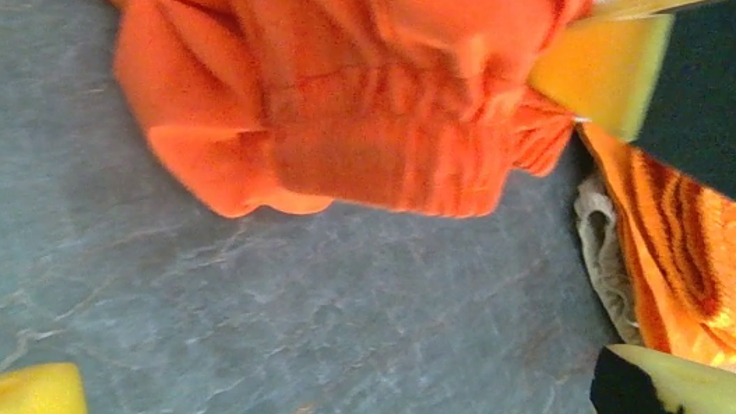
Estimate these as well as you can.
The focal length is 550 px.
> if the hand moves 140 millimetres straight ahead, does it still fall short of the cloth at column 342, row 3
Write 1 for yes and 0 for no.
0
